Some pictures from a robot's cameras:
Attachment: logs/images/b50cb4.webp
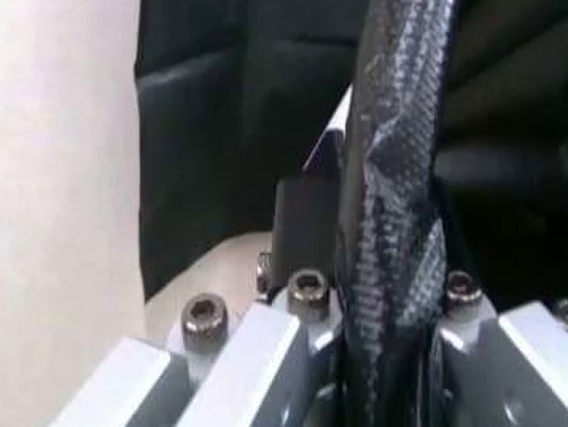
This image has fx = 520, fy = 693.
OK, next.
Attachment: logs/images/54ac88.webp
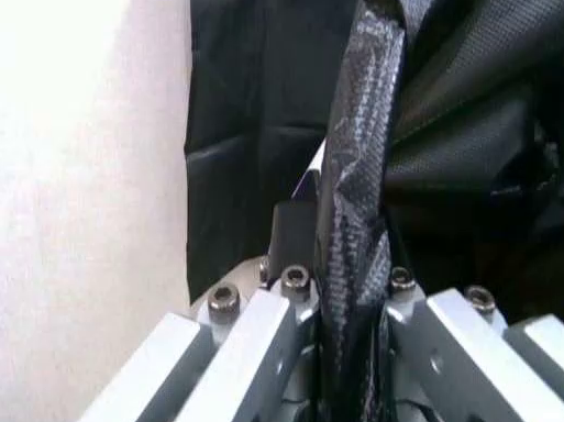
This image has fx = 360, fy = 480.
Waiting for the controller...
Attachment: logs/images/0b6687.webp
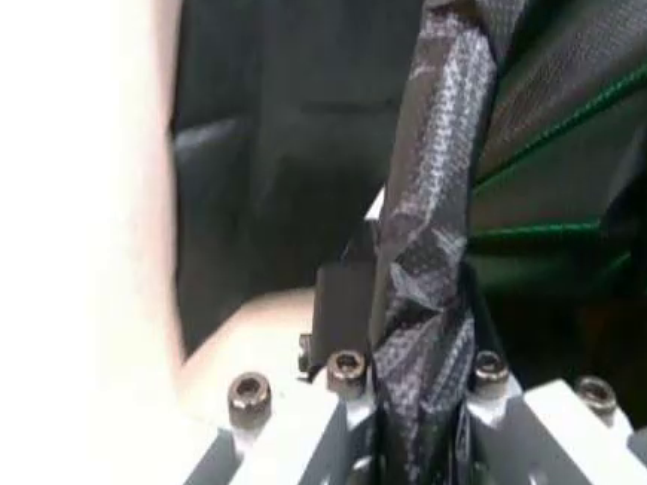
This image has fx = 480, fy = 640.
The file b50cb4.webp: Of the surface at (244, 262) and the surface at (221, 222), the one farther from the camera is the surface at (244, 262).
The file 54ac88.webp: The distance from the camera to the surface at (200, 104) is 28.0 cm.
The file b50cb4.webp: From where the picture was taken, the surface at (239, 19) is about 30.0 cm away.
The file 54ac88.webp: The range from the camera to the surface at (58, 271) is 34.4 cm.
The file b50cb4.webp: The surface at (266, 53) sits 31.6 cm from the camera.
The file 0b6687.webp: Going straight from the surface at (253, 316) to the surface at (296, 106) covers 14.0 cm.
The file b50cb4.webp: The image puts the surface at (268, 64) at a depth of 31.8 cm.
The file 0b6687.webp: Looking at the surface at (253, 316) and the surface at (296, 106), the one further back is the surface at (253, 316).
